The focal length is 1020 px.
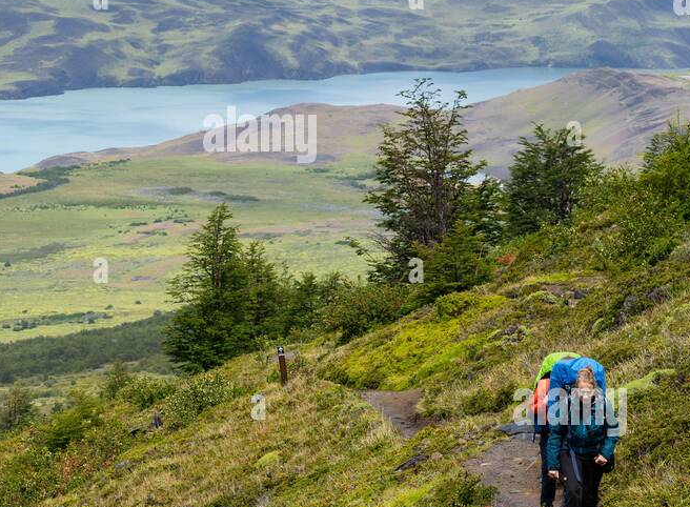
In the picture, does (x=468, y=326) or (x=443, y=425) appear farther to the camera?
(x=468, y=326)

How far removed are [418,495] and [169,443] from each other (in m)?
14.8

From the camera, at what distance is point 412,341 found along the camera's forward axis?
29.7 m

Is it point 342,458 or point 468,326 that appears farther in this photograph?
point 468,326

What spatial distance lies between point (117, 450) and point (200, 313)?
23578 mm

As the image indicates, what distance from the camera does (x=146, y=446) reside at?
30.0 meters

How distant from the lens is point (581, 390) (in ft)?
40.1

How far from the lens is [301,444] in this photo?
23.2m

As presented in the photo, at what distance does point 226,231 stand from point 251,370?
21.8 metres

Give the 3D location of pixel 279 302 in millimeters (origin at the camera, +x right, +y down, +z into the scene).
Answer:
(-4136, 3037, 63608)

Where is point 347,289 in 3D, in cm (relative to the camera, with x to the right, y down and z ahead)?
(9, 167, 4768)

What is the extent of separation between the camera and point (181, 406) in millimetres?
33211

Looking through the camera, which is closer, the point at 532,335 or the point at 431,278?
the point at 532,335

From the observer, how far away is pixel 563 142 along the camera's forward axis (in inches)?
2791

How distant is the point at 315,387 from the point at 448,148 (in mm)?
32490

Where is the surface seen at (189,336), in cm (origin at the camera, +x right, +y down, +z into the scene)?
(-838, 445, 5470)

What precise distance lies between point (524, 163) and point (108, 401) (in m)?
38.0

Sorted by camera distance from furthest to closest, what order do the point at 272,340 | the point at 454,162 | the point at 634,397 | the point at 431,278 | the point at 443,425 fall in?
the point at 454,162 → the point at 272,340 → the point at 431,278 → the point at 443,425 → the point at 634,397

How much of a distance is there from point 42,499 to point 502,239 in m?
41.6

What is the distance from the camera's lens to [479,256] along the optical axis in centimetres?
4491

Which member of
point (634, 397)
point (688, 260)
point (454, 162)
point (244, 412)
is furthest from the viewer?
point (454, 162)

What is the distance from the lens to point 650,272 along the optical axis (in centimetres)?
2436

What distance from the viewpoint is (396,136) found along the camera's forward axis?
61070 millimetres
